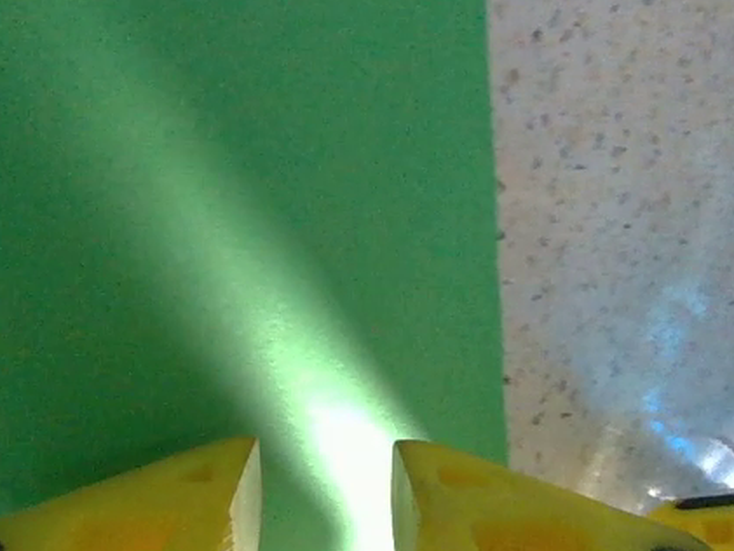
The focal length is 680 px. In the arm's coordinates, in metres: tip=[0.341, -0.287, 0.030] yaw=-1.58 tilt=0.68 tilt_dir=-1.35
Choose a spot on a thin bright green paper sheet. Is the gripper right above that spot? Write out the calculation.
Thin bright green paper sheet: at (128, 163)
Going straight down, the gripper lands at: (263, 424)
Error right in the image ≈ -0.018 m
Error up in the image ≈ 0.045 m
Image right, in the arm's axes = (cos(yaw), sin(yaw)) = (cos(-1.58), sin(-1.58)) = (-0.009, -1.000)
Image up, in the arm's axes = (-sin(yaw), cos(yaw)) = (1.000, -0.009)
Move = error right × image right + error up × image up = -0.018 × (-0.009, -1.000) + 0.045 × (1.000, -0.009) = (0.045, 0.018) m
Target = tip + move = (0.341, -0.287) + (0.045, 0.018) = (0.386, -0.269) m
Length of the move = √(0.045² + 0.018²) = 0.048 m
Lined up (within 0.02 m)? 0.048 ≥ 0.02, so no
